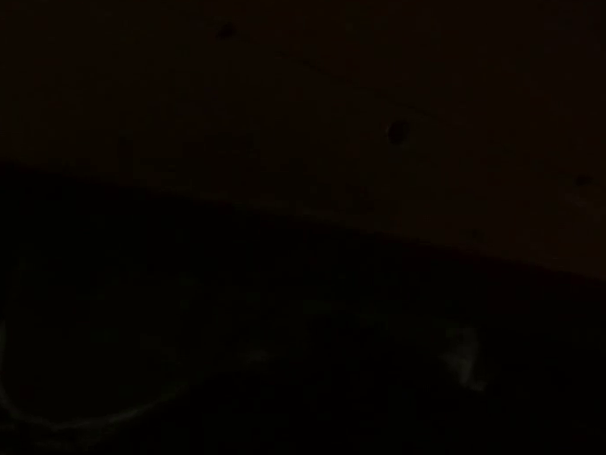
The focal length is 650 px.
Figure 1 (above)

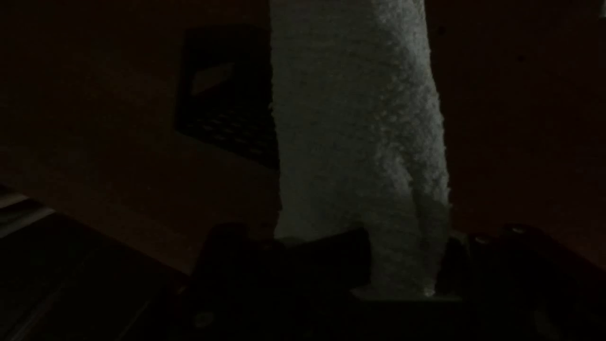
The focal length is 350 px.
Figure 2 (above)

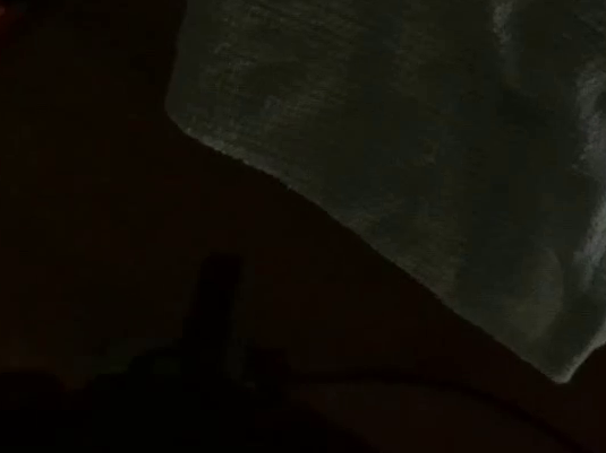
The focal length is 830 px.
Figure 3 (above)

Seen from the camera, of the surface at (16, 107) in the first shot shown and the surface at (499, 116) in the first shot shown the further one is the surface at (499, 116) in the first shot shown.
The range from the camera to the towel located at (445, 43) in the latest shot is 306 millimeters.
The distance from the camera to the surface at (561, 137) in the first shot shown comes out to 254 millimeters.
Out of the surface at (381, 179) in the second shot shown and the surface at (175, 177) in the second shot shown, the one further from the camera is the surface at (175, 177) in the second shot shown.
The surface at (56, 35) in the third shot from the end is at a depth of 193 millimeters.
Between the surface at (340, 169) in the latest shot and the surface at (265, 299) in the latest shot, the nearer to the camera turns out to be the surface at (340, 169) in the latest shot.
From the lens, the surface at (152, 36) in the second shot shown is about 389 millimeters away.
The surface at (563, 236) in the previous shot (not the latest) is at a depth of 387 millimeters.
